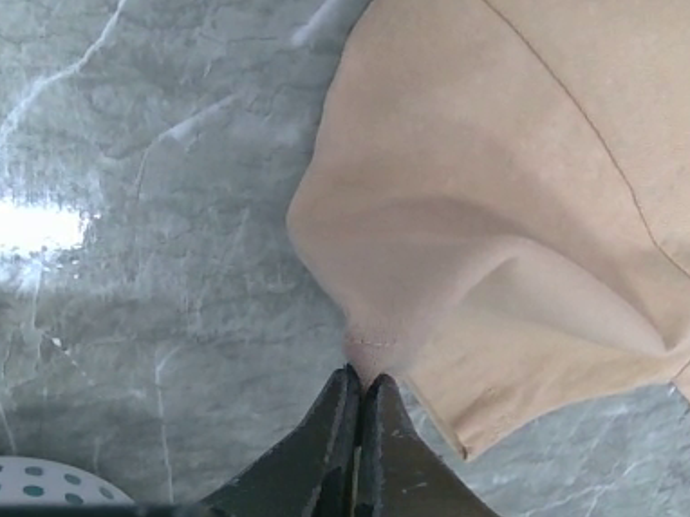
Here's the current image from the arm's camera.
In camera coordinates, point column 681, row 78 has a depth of 240 millimetres.
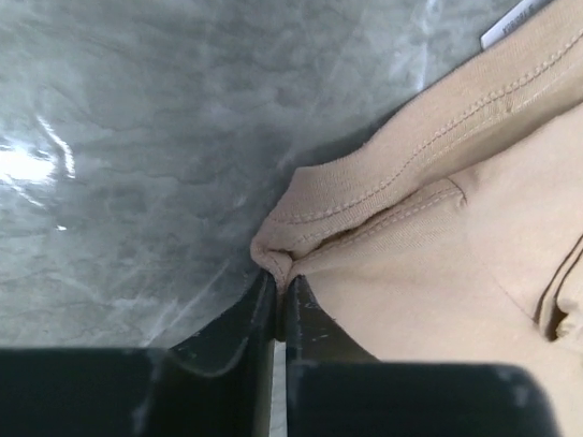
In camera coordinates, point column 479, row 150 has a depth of 155 millimetres.
